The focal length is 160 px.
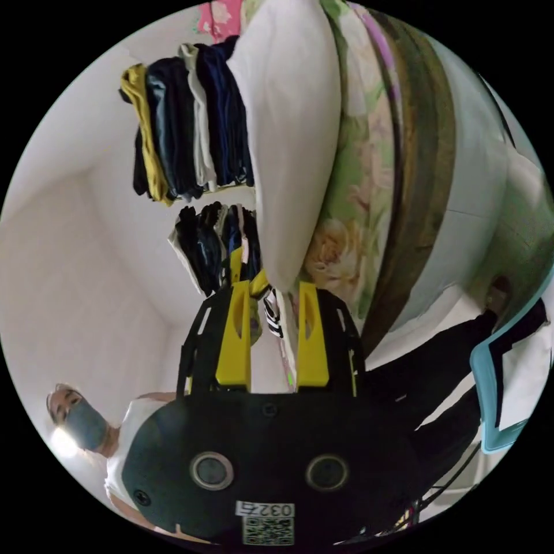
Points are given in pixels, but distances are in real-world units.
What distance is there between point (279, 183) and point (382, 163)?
6.2 cm

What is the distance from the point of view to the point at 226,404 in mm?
44

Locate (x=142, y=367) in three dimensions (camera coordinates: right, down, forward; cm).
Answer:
(-171.6, 108.0, 146.1)

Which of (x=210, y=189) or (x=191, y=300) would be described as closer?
(x=210, y=189)

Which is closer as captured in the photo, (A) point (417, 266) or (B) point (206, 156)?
(A) point (417, 266)

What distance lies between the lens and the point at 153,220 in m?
1.221

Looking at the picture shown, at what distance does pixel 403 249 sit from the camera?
0.265 feet

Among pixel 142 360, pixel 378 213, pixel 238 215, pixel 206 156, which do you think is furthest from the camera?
pixel 142 360

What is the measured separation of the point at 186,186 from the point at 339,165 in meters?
0.330

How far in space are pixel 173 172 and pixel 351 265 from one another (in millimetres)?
352

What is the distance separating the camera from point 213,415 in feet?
0.132

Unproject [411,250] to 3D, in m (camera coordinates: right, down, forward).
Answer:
(0.087, -0.020, 0.083)

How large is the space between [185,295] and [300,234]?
2.131m

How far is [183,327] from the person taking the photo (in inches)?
88.20

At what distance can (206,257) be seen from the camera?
523 mm

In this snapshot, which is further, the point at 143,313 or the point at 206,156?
the point at 143,313

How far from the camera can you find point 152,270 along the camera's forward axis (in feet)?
5.146

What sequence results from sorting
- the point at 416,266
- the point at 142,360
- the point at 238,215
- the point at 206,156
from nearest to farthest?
the point at 416,266 → the point at 206,156 → the point at 238,215 → the point at 142,360

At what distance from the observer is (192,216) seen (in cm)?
50.9

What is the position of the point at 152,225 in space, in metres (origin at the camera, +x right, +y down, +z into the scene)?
(-1.224, -0.546, 1.251)

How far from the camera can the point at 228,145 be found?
242 mm

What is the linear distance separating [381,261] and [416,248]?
3.5cm

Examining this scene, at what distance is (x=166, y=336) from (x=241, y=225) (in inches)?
99.31
